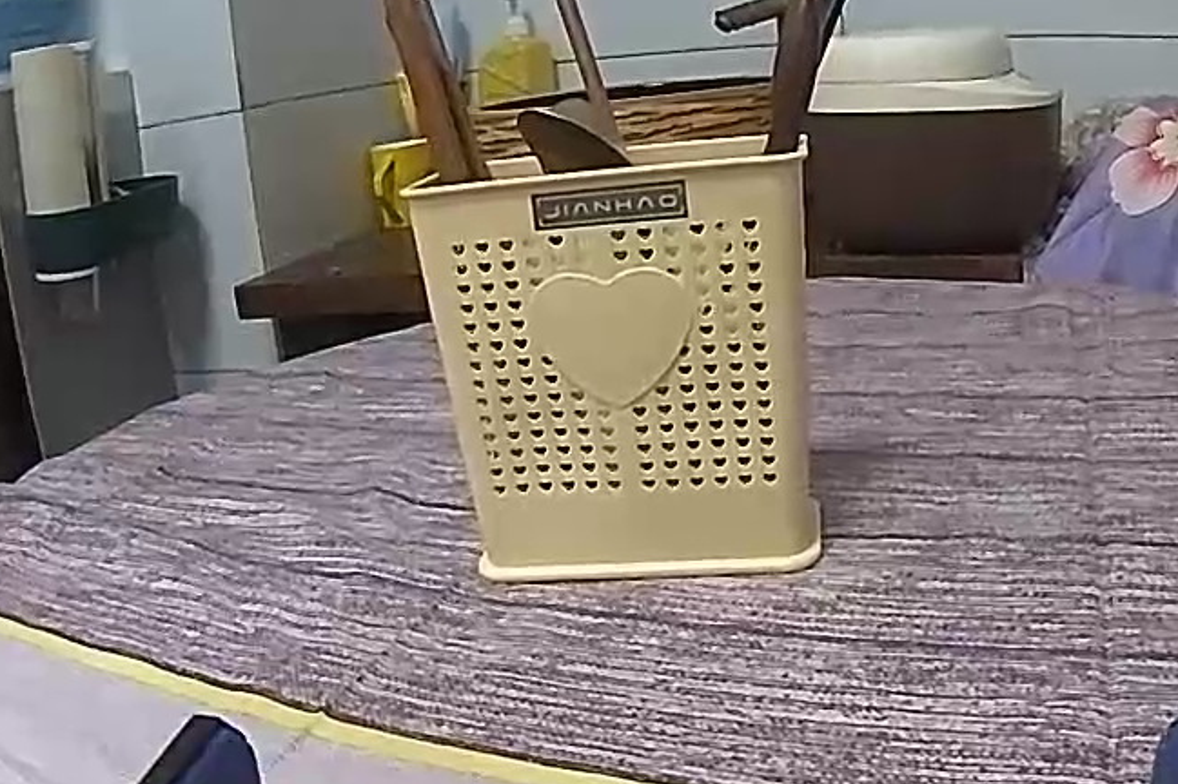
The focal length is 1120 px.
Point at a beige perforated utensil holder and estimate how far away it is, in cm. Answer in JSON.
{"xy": [616, 325], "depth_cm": 38.5}
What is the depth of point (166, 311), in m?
1.212
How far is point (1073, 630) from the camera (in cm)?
35.0
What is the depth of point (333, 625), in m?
0.399
